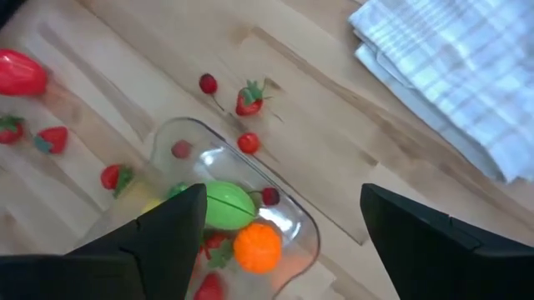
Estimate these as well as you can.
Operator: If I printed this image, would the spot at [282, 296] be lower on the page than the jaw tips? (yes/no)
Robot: Yes.
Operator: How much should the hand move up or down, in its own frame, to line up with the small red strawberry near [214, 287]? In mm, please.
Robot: down by 192
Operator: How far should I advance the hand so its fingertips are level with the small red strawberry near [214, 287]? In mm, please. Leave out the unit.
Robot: 129
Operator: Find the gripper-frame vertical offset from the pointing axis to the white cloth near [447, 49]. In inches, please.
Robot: up by 2.1
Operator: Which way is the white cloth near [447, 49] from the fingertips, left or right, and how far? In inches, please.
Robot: right by 7.4
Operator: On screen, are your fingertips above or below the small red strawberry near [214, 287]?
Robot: Above.
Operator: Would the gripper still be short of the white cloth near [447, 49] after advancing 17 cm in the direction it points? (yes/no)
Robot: Yes.
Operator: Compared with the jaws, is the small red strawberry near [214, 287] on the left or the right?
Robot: left
